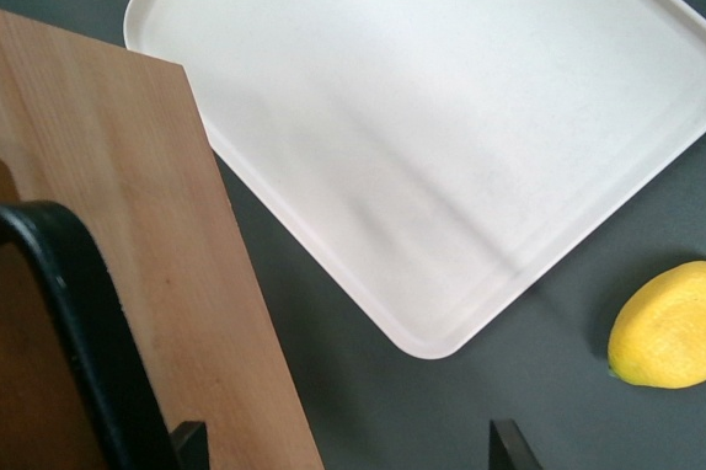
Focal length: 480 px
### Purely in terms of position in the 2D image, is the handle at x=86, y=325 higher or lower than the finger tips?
In the 2D image, the handle at x=86, y=325 appears higher than the finger tips.

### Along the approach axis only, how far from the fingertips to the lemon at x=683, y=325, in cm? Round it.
Something like 10 cm.

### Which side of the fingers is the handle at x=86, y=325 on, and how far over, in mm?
49 mm left.

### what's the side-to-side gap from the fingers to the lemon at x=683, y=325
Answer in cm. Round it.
18 cm right.

